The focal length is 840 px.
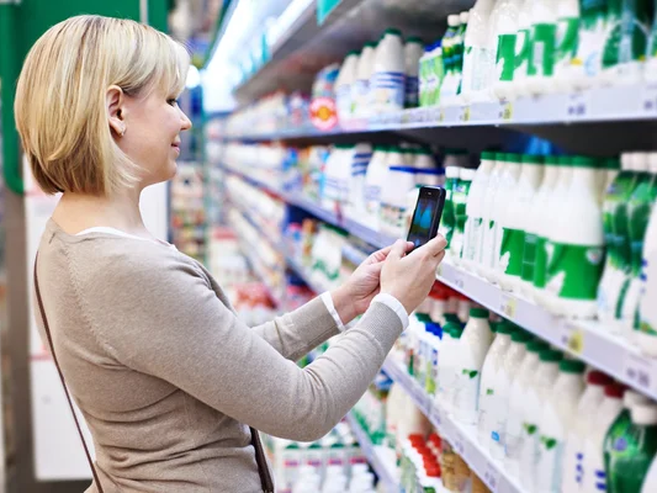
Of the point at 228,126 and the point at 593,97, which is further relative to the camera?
the point at 228,126

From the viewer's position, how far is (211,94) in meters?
10.3

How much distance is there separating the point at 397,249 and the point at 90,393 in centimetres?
70

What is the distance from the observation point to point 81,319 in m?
1.49

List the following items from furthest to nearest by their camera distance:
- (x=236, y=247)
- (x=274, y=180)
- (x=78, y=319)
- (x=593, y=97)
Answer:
(x=236, y=247), (x=274, y=180), (x=78, y=319), (x=593, y=97)

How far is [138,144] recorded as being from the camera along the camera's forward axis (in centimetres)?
161

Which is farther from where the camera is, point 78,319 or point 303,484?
point 303,484

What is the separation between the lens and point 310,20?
3.24 metres

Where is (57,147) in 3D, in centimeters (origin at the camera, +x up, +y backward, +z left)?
(18, -153, 50)

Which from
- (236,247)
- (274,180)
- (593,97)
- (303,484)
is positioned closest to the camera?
(593,97)

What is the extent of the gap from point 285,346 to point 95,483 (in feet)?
1.66

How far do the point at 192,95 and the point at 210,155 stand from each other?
132 cm

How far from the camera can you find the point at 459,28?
2.11 metres

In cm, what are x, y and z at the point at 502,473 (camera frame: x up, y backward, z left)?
(-43, -159, -33)

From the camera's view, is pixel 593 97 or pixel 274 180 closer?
pixel 593 97

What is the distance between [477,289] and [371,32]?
186 cm

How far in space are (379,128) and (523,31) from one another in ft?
3.42

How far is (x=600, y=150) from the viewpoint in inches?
68.2

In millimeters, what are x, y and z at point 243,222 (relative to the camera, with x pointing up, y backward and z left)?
(236, -8240, 837)

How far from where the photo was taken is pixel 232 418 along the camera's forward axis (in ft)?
5.33

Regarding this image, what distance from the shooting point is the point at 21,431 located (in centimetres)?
425

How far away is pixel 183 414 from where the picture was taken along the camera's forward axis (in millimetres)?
1558

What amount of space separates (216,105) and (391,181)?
27.8ft
